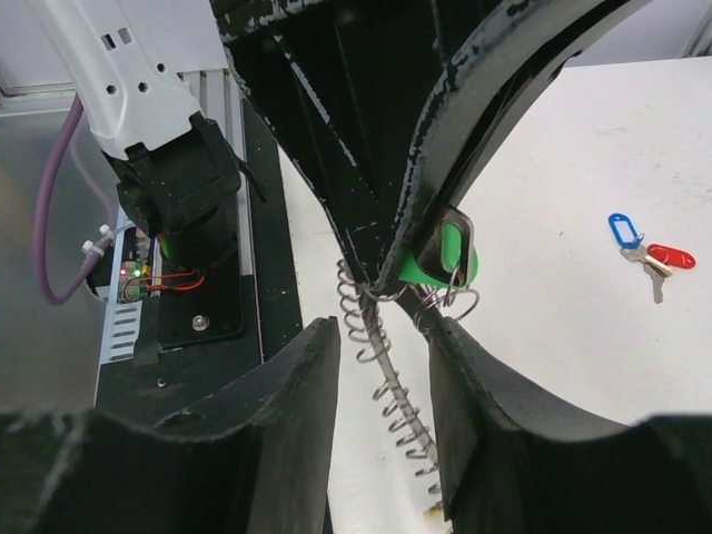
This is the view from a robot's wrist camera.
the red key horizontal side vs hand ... right
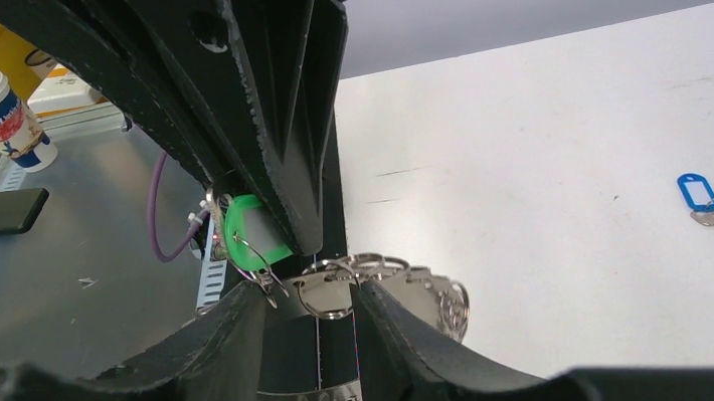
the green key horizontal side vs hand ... left
